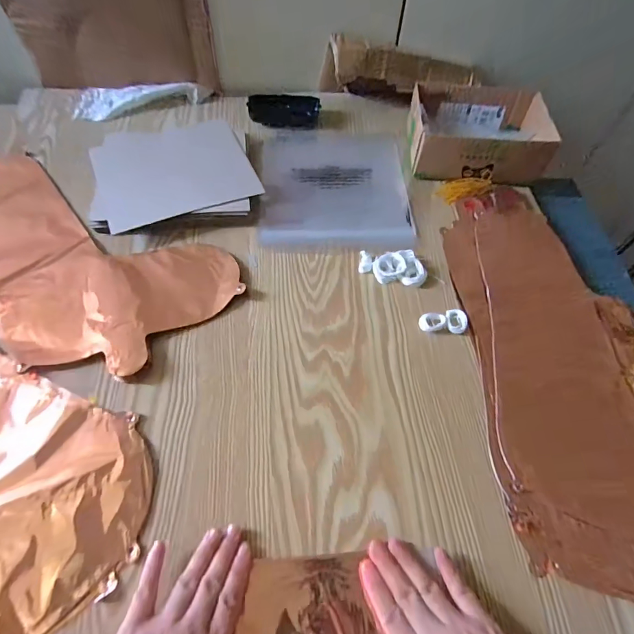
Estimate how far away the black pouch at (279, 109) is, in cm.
63.2
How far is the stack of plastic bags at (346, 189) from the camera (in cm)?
56.3
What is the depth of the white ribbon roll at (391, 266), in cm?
47.9
